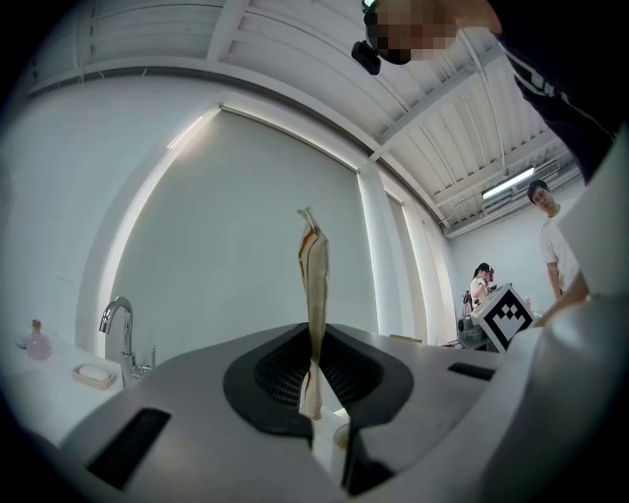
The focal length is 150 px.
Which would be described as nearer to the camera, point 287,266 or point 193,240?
point 193,240

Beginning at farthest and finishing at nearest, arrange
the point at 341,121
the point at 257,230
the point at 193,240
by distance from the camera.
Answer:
the point at 341,121
the point at 257,230
the point at 193,240

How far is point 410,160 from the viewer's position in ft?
5.674

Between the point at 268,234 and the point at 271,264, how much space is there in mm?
174

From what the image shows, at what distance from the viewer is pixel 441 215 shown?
2.497 m

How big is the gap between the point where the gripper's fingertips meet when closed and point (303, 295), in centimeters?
70.8

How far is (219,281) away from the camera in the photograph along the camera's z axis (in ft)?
1.943

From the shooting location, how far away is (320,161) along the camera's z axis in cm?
132.3

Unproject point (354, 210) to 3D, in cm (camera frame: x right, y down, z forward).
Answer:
(37.8, -38.8, 132.9)

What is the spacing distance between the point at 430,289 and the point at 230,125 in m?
2.726

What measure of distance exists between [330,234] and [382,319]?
0.776 meters

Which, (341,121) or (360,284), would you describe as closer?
(360,284)

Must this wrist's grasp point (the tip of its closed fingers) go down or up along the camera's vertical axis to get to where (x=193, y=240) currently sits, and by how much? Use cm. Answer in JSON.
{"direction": "up", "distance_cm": 10.9}

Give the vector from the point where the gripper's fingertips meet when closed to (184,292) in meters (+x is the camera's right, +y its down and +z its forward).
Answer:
(-0.550, 0.115, 0.385)

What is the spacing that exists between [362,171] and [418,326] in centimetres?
191.6

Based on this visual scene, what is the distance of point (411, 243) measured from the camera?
6.082 feet

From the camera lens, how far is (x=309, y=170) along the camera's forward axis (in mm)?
1177

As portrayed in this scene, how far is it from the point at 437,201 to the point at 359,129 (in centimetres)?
211.8

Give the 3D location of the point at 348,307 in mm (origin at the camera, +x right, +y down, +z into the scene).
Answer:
(229, 364, 935)

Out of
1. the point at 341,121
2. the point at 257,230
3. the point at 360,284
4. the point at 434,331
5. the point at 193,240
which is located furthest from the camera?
the point at 434,331

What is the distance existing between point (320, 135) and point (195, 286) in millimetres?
1610

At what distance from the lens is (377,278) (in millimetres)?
1166

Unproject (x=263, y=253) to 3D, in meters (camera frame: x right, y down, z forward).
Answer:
(-0.259, 0.009, 0.749)

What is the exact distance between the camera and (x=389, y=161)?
1.606m

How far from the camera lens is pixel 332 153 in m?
1.439

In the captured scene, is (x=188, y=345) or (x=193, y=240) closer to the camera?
(x=188, y=345)

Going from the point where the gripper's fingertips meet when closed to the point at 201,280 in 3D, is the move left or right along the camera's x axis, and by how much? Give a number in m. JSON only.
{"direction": "left", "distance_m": 0.493}
